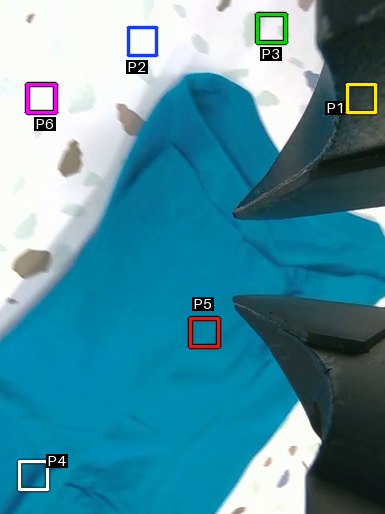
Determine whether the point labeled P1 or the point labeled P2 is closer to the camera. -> The point labeled P1, I think.
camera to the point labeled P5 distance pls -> 10.3 inches.
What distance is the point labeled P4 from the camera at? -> 9.8 inches.
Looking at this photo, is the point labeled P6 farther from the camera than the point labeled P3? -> Nope.
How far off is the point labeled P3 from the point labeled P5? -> Around 7.7 inches, point to point.
